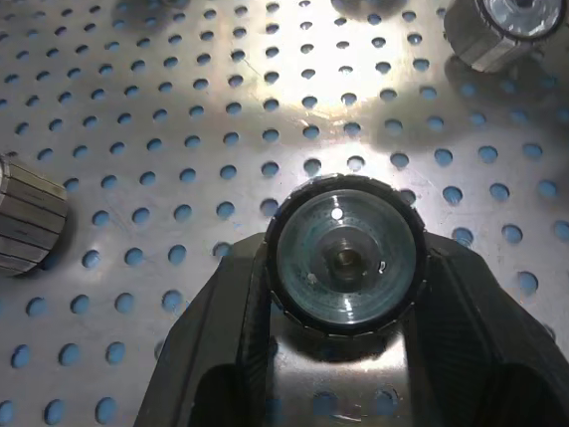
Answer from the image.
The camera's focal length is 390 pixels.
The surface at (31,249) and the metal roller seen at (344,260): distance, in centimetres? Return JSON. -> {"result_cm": 9.6}
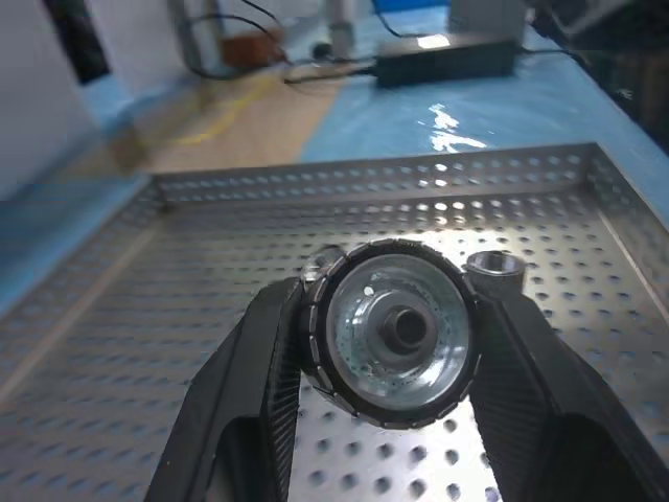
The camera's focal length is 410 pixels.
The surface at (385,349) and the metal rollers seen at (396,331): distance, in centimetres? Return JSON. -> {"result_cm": 0.6}
